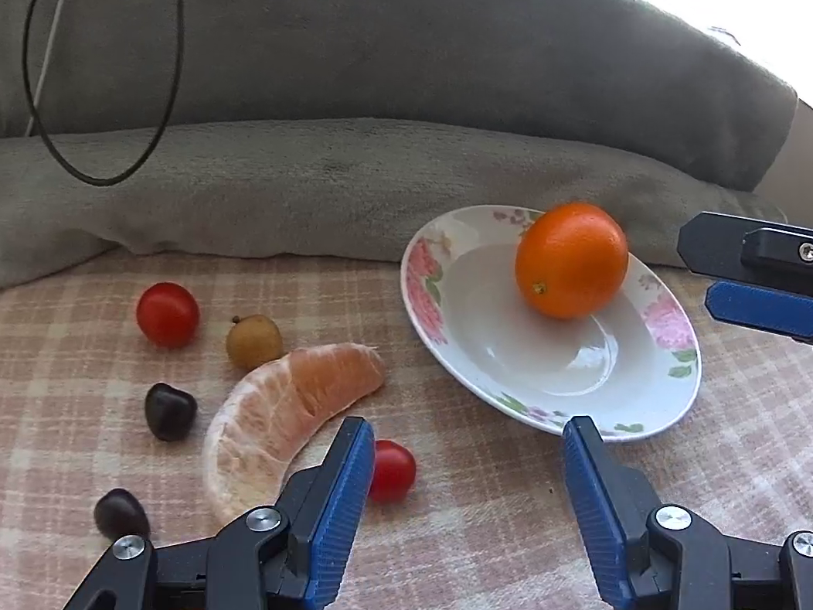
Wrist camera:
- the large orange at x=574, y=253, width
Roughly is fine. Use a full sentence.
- For the large orange at x=574, y=253, the width is 7 cm.
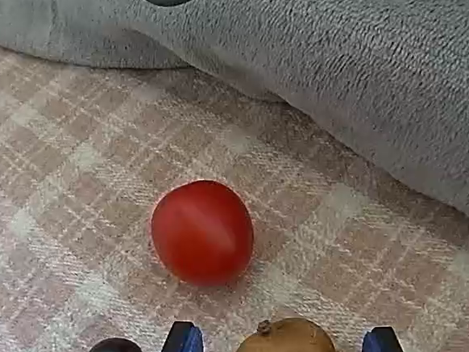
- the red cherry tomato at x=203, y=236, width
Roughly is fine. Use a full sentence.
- For the red cherry tomato at x=203, y=236, the width is 3 cm.
